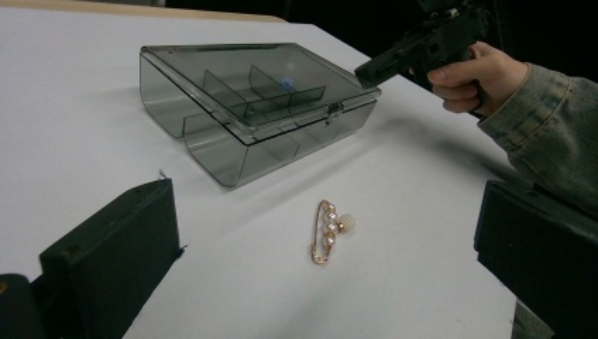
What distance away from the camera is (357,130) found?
0.351 meters

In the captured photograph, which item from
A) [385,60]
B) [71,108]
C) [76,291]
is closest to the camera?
[76,291]

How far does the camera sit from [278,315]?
0.524 ft

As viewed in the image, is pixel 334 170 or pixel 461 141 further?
pixel 461 141

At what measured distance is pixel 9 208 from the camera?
0.155 meters

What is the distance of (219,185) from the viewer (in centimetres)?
21.5

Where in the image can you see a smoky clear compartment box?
(247, 106)

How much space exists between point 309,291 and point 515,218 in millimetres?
126

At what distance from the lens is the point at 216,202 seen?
203 millimetres

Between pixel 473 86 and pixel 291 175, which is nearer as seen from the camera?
pixel 291 175

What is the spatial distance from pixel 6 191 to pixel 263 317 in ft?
0.496

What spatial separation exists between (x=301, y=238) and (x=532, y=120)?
0.288m

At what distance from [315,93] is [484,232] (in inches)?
10.75

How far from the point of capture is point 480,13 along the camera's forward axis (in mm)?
288

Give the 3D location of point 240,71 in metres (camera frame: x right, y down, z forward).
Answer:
(-0.060, -0.101, 0.314)

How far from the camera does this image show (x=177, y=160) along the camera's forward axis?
22.0cm

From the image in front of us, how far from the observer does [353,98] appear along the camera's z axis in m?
0.278

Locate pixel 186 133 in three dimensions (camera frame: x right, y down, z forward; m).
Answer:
(-0.082, -0.026, 0.223)
